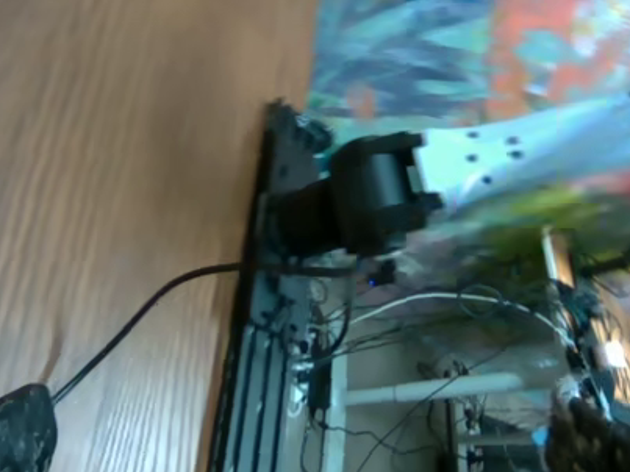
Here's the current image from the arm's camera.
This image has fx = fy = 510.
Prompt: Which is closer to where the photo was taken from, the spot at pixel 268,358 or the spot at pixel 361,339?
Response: The spot at pixel 268,358

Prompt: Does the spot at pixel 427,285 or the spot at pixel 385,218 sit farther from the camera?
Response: The spot at pixel 427,285

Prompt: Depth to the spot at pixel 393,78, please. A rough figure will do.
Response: 1.04 m

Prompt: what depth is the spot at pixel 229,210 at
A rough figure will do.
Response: 0.45 m

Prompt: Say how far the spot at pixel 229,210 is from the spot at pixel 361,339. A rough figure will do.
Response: 1.48 m

